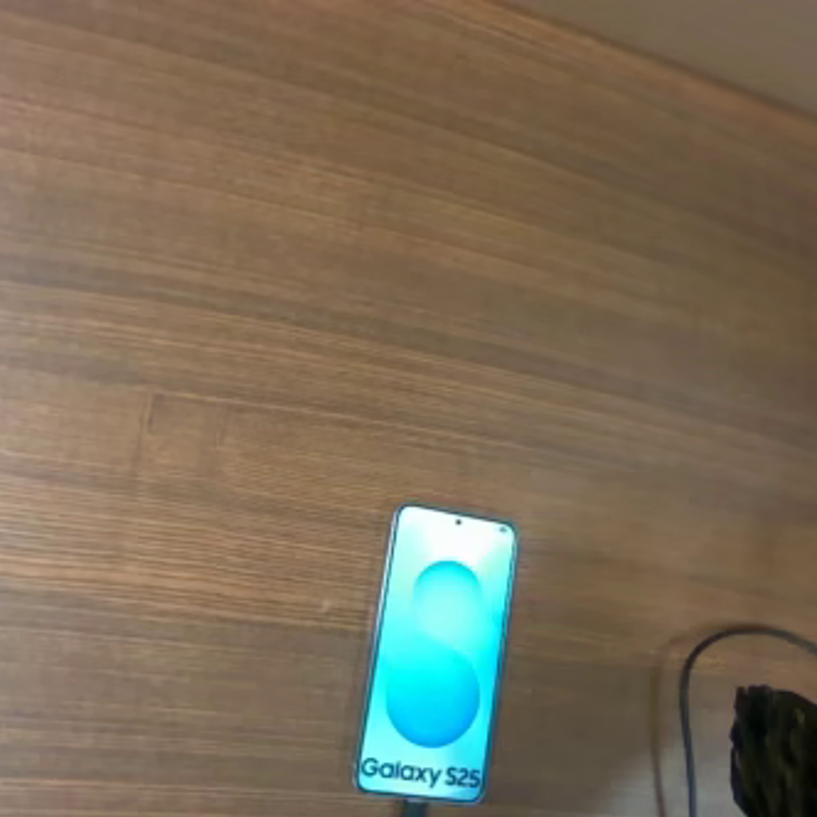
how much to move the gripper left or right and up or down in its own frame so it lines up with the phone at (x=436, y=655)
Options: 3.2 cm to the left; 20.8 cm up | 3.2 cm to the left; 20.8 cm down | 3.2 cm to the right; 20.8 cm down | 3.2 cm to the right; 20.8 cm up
3.2 cm to the right; 20.8 cm down

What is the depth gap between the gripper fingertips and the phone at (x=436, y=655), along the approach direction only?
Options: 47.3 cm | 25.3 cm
25.3 cm

